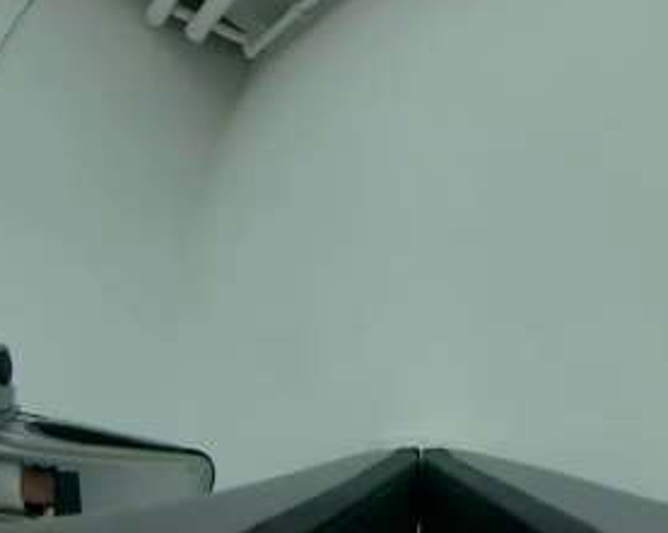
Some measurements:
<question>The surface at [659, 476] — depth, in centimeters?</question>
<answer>20.4</answer>
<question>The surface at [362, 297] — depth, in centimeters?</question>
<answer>56.4</answer>
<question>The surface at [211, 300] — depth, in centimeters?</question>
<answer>100.8</answer>
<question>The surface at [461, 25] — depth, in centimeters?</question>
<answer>63.9</answer>
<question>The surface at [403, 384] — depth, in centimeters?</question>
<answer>44.8</answer>
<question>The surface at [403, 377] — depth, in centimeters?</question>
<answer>45.2</answer>
